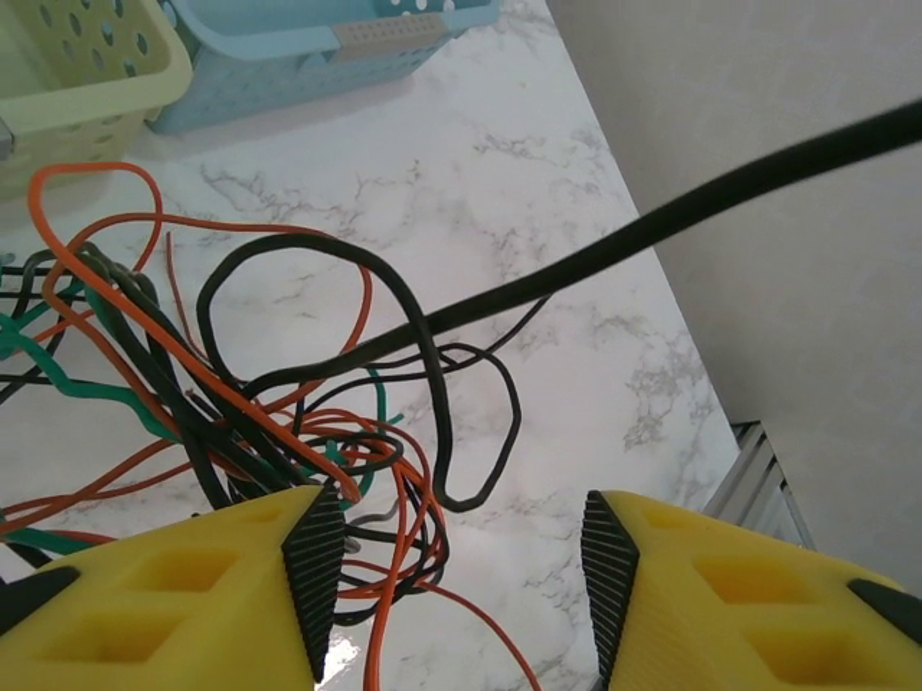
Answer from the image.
Operator: In the picture, do the jaws of the gripper sit to the left or to the right of the pale green plastic basket located at (91, 68)?
A) right
B) left
Robot: A)
Operator: hey, in this photo is the blue basket located at (264, 53) on the left or right side of the pale green plastic basket located at (91, 68)?
A) left
B) right
Robot: B)
